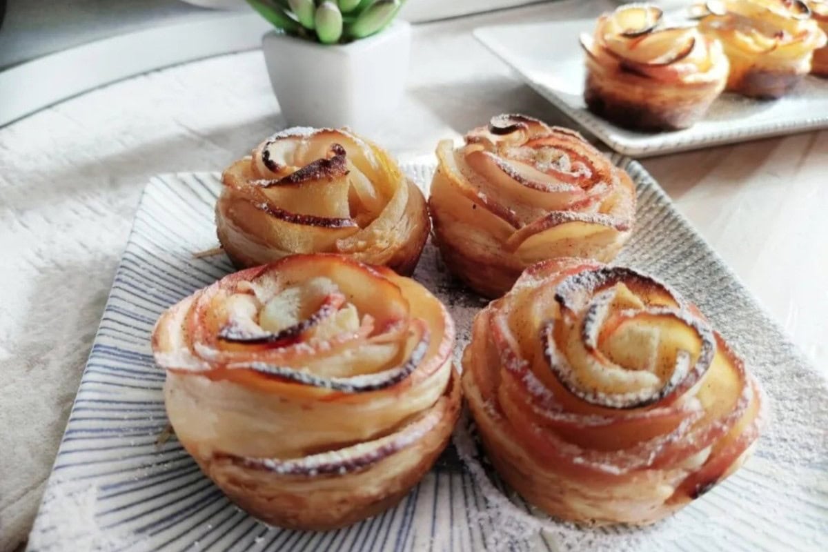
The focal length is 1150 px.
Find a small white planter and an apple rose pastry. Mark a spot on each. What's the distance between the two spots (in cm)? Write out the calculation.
Small white planter: at (339, 77), depth: about 47.4 cm
Apple rose pastry: at (311, 388), depth: about 30.2 cm
Gap across the image: about 11.2 cm
Depth gap = 47.4 - 30.2 = 17.2 cm
Total distance = sqrt(gap across the image^2 + depth gap^2) = sqrt(11.2^2 + 17.2^2) = 20.5 cm
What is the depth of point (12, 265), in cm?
40.3
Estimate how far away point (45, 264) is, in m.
0.41
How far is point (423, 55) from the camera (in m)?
0.60
